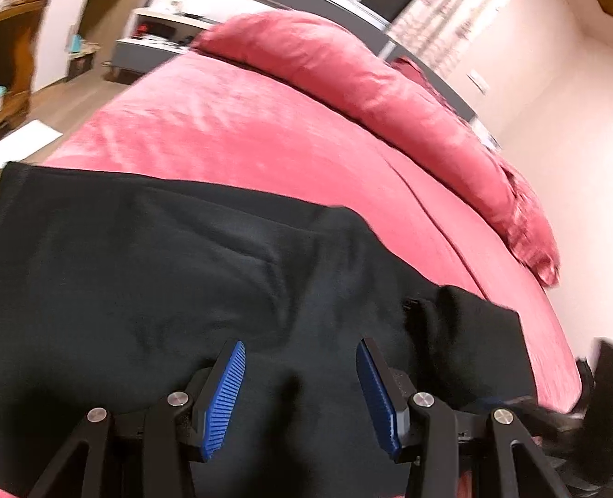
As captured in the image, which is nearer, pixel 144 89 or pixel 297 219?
pixel 297 219

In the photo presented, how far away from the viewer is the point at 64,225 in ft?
0.43

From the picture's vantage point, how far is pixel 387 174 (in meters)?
0.50

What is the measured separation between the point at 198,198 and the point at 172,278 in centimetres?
7.5

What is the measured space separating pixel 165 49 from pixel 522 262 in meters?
1.91

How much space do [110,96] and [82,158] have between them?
1341 mm

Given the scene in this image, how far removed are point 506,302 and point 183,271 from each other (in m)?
0.60

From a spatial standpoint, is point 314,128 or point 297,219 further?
point 314,128

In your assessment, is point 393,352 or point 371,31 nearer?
point 393,352

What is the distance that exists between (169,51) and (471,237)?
1543 millimetres

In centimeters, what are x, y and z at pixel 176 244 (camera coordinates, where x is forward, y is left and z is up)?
(17.2, 8.5, 0.4)

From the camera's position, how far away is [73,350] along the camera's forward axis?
0.10m

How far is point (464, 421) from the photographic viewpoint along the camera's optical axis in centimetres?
6.4

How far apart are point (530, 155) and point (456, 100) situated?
34.68 inches

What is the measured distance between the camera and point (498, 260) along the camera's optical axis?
0.65m

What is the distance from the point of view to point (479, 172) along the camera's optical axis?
75.9cm

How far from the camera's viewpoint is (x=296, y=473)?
0.375 ft

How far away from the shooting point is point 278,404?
5.49 inches

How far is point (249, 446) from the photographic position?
0.378 ft

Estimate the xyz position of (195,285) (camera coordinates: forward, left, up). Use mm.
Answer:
(164, 68, -22)

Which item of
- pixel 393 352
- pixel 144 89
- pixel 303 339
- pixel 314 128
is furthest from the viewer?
pixel 314 128

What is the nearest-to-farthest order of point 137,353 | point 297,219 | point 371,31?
point 137,353
point 297,219
point 371,31

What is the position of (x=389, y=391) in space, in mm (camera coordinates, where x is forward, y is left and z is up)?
(76, -26, -43)
